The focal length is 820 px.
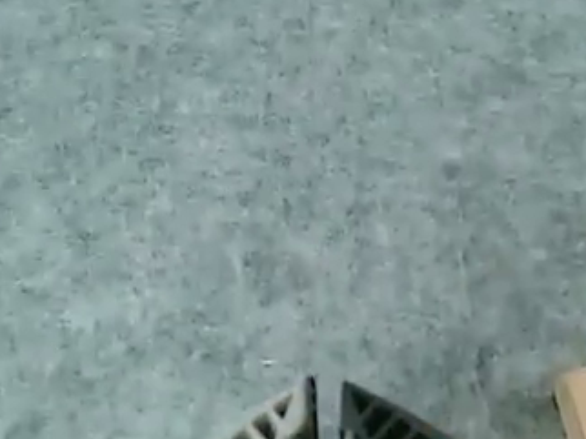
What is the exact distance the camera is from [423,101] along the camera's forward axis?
24.1 cm

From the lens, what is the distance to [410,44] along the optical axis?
0.253m

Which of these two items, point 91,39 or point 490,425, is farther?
point 91,39

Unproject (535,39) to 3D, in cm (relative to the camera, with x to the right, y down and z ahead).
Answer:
(7.5, -5.6, 25.4)

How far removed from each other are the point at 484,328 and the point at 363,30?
10.3 centimetres

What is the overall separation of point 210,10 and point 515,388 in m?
0.145

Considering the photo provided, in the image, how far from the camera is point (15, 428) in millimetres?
192

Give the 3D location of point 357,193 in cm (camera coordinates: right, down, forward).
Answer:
(1.7, -0.7, 22.5)

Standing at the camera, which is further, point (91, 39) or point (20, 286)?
point (91, 39)

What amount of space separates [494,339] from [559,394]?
2.1 cm

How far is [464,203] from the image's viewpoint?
22.3 cm

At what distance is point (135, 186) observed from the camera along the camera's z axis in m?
0.227

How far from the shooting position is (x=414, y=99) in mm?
242

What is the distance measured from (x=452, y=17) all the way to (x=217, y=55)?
7.3cm

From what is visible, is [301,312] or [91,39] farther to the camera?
[91,39]

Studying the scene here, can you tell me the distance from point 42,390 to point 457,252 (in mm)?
107

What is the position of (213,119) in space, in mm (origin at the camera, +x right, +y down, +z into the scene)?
(-22, -27, 238)

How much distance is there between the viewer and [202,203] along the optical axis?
0.224 metres

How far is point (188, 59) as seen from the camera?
25.0 cm

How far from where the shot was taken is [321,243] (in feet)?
0.711

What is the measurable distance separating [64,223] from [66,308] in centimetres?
2.4
